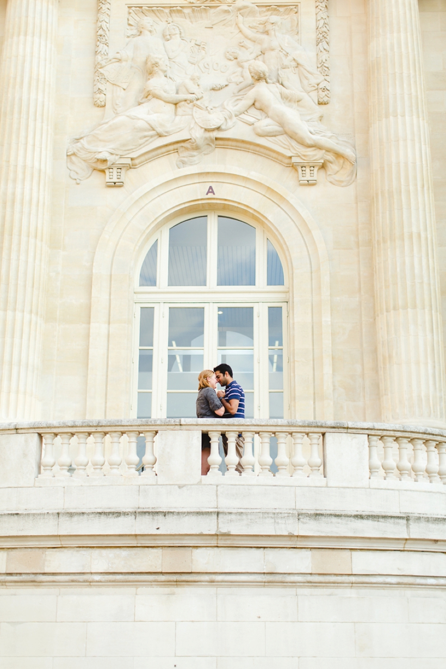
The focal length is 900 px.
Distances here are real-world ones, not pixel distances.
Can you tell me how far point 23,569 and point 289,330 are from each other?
6761 mm

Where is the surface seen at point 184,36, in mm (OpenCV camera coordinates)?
(-717, -5581, 16812)

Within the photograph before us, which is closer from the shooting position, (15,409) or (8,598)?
(8,598)

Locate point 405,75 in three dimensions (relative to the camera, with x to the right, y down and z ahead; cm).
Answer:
(321, -455, 1580)

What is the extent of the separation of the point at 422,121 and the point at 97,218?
5.96 metres

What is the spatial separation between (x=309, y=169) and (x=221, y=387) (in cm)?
416

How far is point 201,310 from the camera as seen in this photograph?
1592 centimetres

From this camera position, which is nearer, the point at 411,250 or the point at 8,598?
the point at 8,598

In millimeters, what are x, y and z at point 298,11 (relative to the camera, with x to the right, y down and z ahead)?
(1426, -6077, 16891)

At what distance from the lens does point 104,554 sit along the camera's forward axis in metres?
10.2

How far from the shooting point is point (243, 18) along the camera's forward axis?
16.9m

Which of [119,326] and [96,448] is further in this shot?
[119,326]

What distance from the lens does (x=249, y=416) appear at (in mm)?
15242

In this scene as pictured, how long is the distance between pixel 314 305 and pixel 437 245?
242 centimetres

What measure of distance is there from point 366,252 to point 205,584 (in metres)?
7.36

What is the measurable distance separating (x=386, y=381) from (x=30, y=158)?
23.7 ft

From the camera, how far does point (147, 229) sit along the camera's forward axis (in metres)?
15.9

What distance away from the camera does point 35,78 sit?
16.1 metres

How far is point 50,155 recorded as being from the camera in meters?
16.0

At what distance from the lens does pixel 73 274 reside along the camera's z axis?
1567 cm

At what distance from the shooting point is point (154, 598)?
10.1m
